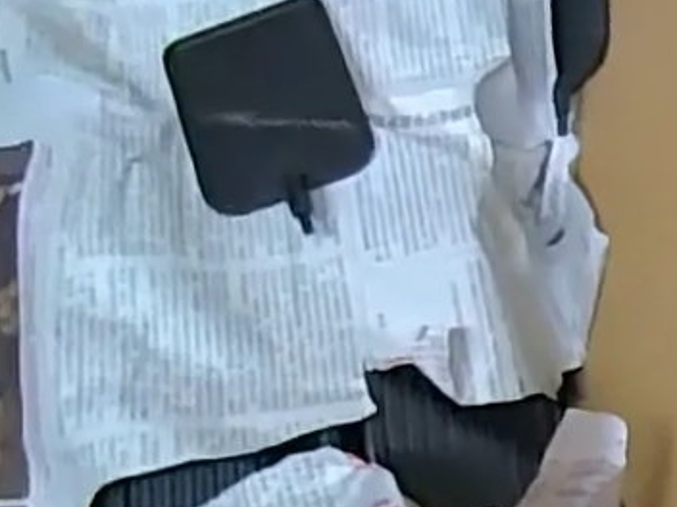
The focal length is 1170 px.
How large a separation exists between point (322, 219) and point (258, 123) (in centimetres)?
5.7

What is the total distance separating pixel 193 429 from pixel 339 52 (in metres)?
0.192

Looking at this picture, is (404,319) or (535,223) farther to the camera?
(535,223)

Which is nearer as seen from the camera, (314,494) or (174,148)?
(314,494)

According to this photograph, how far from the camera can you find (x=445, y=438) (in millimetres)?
466

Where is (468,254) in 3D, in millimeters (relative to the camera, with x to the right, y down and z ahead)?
(55, 0, 496)

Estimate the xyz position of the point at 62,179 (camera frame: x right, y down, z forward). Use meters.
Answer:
(-0.118, -0.032, 0.525)

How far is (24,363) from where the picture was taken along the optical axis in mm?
494

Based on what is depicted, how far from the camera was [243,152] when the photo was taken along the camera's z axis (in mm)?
538

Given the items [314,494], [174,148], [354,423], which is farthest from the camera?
[174,148]

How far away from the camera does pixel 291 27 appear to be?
559 millimetres

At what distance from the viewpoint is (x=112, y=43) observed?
582 mm

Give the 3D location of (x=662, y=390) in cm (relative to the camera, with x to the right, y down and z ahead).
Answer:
(11.6, 5.0, 41.1)

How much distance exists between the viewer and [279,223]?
523 millimetres

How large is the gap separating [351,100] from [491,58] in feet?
0.227

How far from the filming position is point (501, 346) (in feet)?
1.582

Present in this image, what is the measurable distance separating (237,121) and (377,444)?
0.167 m

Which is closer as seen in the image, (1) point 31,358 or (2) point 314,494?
(2) point 314,494

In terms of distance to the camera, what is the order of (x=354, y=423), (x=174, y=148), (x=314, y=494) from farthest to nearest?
1. (x=174, y=148)
2. (x=354, y=423)
3. (x=314, y=494)

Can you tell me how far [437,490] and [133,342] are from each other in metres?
0.139

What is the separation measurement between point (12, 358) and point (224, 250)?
3.80 inches

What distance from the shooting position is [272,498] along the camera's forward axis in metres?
0.433

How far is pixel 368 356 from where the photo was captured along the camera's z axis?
0.490m
